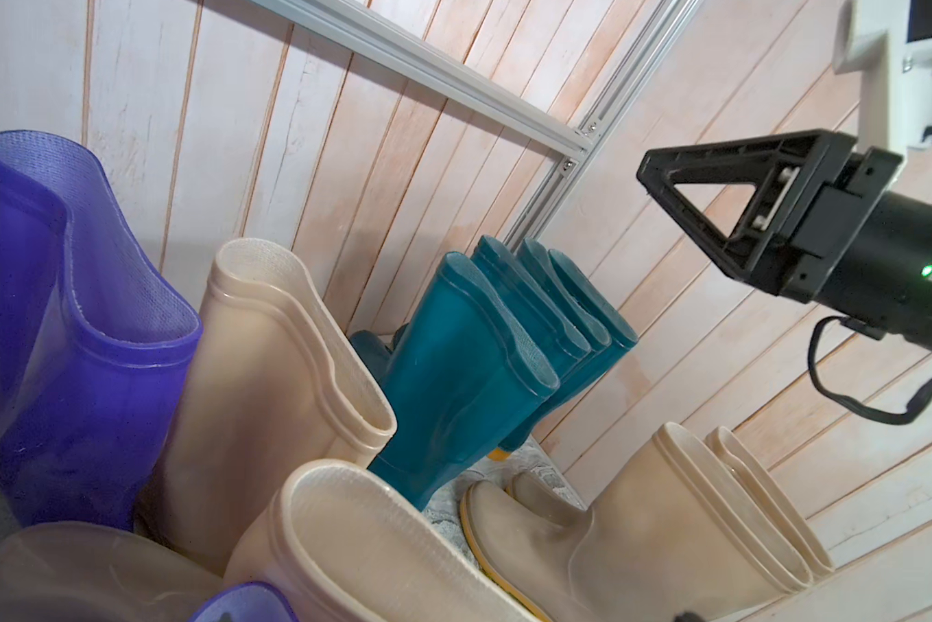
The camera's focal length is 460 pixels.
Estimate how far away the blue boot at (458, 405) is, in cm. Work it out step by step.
Actual size: about 13.7 cm
Edges: (399, 342), (495, 446)
Size in pixels = sqrt((495 - 399)^2 + (446 - 342)^2) = 142 px
Distance = focal length * actual size / size in pixels = 460 * 13.7 / 142 = 44.4 cm
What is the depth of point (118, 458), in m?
0.254
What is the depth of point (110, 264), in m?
0.217
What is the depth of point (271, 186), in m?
0.484
